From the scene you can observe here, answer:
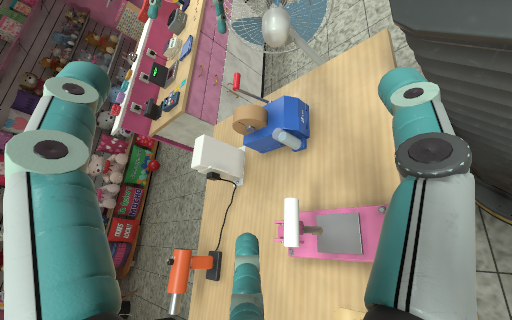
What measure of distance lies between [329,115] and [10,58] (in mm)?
4826

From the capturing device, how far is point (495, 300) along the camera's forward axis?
0.939 m

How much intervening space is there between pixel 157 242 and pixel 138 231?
619mm

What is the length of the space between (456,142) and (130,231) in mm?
4282

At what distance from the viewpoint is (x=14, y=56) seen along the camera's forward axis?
3533mm

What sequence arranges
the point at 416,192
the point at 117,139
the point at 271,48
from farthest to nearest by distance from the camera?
the point at 117,139 > the point at 271,48 > the point at 416,192

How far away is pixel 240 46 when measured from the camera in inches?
91.78

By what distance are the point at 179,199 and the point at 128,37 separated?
383.7cm

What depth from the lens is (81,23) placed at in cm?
412.5

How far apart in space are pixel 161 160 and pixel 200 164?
12.157ft

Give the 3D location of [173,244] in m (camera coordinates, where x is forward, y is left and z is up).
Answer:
(2.979, 1.051, -1.077)

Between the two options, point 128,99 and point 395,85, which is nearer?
point 395,85

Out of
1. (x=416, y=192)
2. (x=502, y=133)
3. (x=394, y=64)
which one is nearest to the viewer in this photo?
(x=416, y=192)

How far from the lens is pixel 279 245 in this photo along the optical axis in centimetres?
70.1

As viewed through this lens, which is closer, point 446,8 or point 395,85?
point 395,85

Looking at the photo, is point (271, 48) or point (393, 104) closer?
point (393, 104)

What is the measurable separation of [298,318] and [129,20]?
5.084 meters

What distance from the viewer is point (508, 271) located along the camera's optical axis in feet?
3.073

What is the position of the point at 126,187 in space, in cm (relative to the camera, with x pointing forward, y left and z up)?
(387.1, 214.4, -45.5)

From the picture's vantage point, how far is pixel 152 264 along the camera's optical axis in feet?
10.646

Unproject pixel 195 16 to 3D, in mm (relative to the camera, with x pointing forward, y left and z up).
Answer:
(2082, 539, 1277)

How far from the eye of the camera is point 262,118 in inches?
28.64

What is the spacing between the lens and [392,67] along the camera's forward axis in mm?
605
